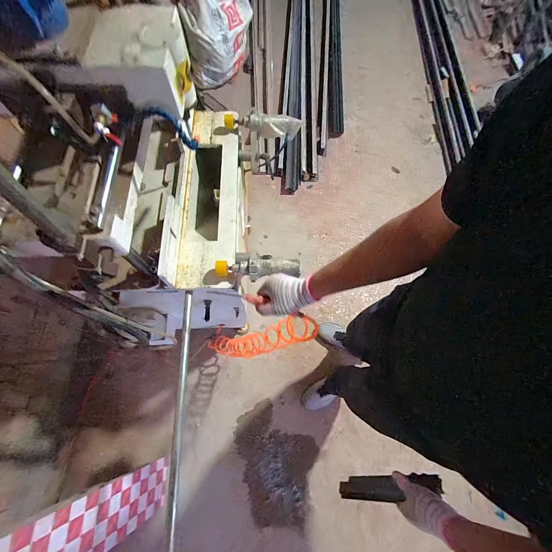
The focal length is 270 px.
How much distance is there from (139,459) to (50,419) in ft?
1.335

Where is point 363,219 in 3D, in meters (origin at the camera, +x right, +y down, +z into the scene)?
(0.545, -0.350, 1.670)

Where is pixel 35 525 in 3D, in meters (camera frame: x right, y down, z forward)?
(-0.569, 0.592, 0.636)

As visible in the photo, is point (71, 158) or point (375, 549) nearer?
point (71, 158)

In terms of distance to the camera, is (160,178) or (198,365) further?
(198,365)

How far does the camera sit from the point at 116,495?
2.879ft

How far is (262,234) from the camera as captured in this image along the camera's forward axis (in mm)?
1586

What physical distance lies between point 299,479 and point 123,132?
1.377 m

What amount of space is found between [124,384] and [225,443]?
1.752ft

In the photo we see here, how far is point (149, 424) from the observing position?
125.6 cm

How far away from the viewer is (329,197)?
69.23 inches

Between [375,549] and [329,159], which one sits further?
[329,159]

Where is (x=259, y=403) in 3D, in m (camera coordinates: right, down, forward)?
(-0.080, 0.608, 1.280)

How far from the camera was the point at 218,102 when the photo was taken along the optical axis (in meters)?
1.997

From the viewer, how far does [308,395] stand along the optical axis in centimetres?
129.2

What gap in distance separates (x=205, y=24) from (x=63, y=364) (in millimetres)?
1984

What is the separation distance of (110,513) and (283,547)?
2.313ft

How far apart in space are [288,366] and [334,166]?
1.321 meters

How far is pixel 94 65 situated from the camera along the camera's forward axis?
457mm

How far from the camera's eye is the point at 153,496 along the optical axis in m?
1.022

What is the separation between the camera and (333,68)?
1.950m

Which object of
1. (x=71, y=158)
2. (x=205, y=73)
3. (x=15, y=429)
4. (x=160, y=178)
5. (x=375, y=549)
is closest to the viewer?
(x=71, y=158)

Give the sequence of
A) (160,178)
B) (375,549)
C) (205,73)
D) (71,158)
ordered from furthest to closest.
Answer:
(205,73)
(375,549)
(160,178)
(71,158)
